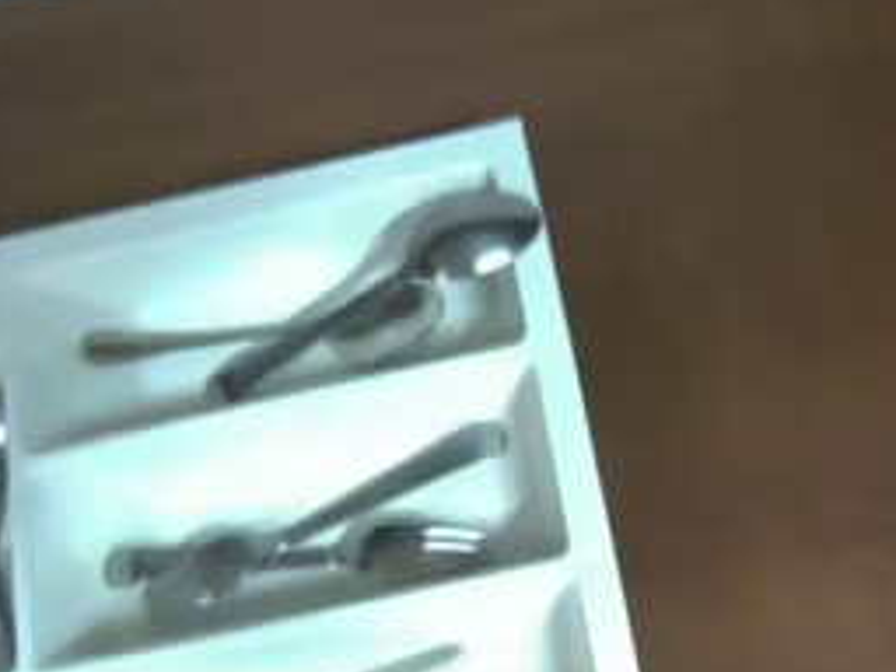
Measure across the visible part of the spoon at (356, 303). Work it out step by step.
Physical size ≈ 18.3 cm
Opposite edges: (213, 374), (536, 215)
Apparent size = √((536 - 213)² + (374 - 215)²) = 360 px
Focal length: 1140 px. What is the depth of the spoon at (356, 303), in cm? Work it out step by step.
Distance from the camera = focal length × physical size / apparent size = 1140 × 18.3 / 360 = 58.0 cm
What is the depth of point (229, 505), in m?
0.549
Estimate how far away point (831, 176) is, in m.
0.576
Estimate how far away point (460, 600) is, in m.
0.494
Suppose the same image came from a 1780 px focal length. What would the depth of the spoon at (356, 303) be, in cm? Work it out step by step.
Distance from the camera = focal length × physical size / apparent size = 1780 × 18.3 / 360 = 90.5 cm
